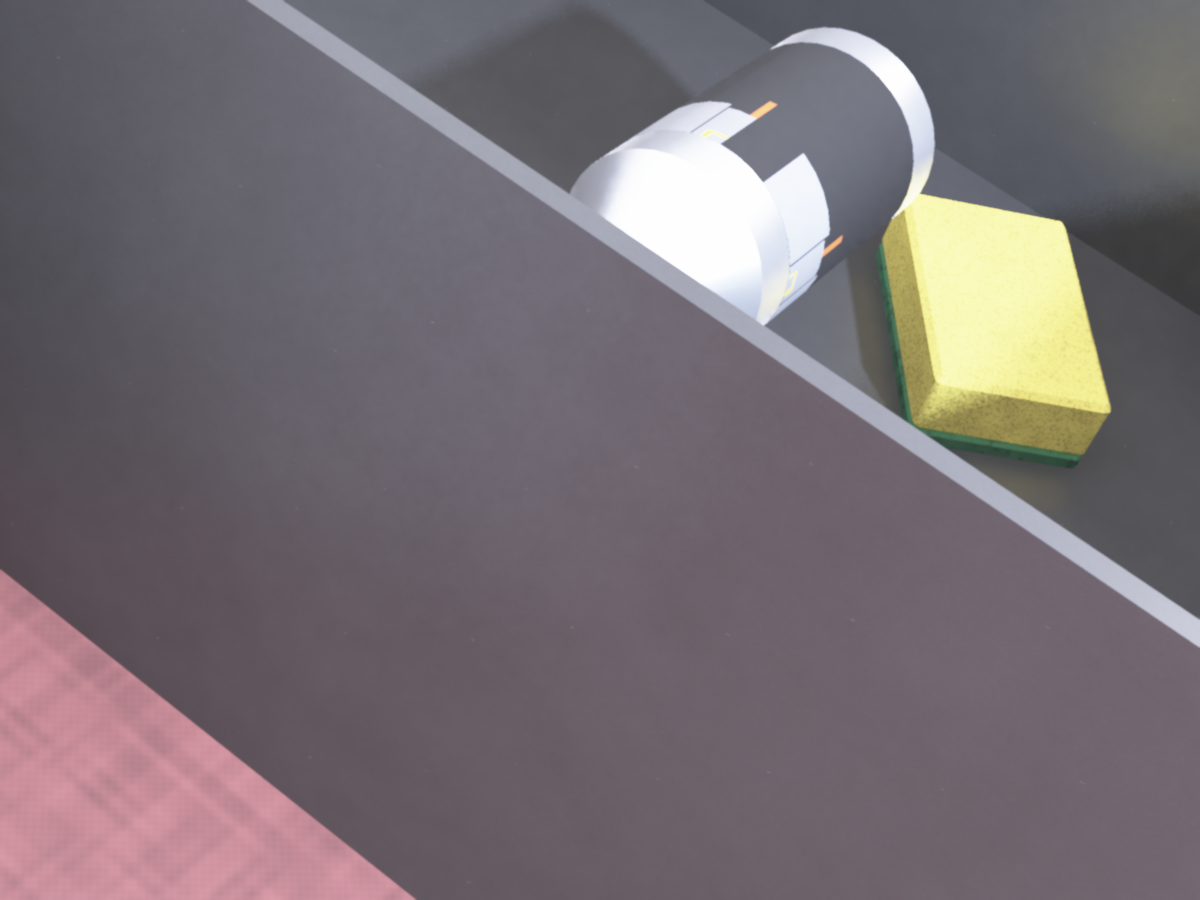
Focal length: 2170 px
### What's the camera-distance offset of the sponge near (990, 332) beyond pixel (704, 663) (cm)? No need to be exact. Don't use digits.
twenty-seven centimetres

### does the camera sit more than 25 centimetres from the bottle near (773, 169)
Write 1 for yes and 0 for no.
1

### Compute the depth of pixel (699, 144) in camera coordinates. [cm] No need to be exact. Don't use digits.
sixty centimetres

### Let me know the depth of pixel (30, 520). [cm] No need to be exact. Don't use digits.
fifty-six centimetres

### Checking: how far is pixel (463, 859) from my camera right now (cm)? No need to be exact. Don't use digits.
fifty-three centimetres

